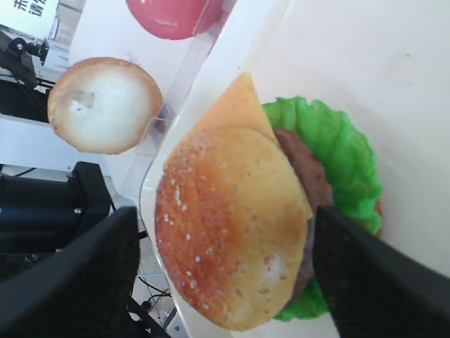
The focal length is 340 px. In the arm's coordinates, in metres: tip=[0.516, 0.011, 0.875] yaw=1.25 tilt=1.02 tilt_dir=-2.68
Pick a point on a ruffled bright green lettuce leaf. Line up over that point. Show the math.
Ruffled bright green lettuce leaf: at (344, 151)
Spot straight below the gripper: (260, 230)
Offset right in the picture ≈ 0.015 m
Offset up in the picture ≈ 0.037 m
Picture right, in the arm's axes = (cos(yaw), sin(yaw)) = (cos(1.25), sin(1.25)) = (0.315, 0.949)
Picture up, in the arm's axes = (-sin(yaw), cos(yaw)) = (-0.949, 0.315)
Move = offset right × picture right + offset up × picture up = 0.015 × (0.315, 0.949) + 0.037 × (-0.949, 0.315) = (-0.030, 0.026) m
Target = tip + move = (0.516, 0.011) + (-0.030, 0.026) = (0.486, 0.037) m
Length of the move = √((-0.030)² + 0.026²) = 0.040 m
Lined up before moving (within 0.02 m)? 0.040 ≥ 0.02, so no
